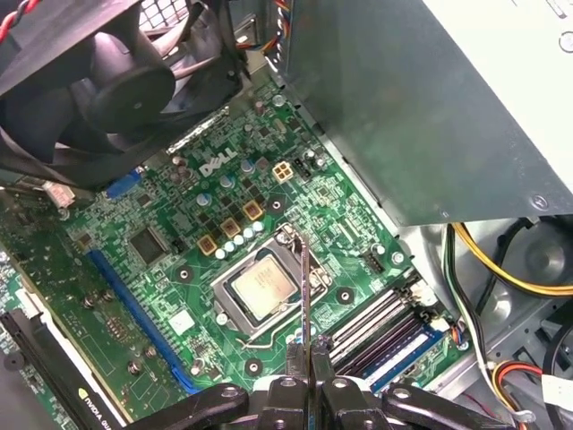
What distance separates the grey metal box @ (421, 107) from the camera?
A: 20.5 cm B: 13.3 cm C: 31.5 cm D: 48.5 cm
B: 13.3 cm

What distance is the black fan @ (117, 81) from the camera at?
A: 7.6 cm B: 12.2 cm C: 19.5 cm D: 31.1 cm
B: 12.2 cm

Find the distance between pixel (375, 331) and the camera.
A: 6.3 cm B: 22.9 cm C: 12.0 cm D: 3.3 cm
B: 22.9 cm

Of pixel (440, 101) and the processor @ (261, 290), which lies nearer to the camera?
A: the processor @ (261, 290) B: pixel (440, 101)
B: pixel (440, 101)

